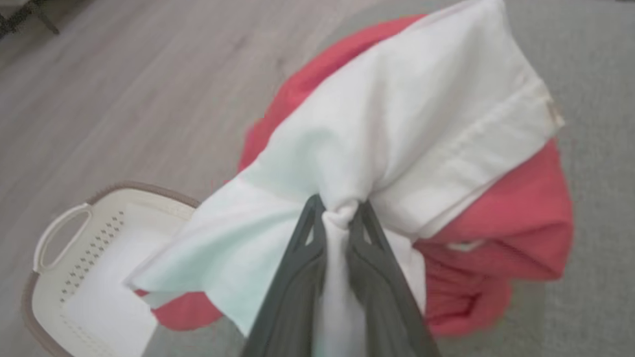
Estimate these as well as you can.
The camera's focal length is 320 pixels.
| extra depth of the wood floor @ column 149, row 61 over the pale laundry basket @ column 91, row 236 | 45.1 cm |
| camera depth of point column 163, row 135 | 80.6 cm |
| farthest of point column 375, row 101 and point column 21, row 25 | point column 21, row 25 |
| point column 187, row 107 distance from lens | 84.0 cm |
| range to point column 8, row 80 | 113.3 cm |
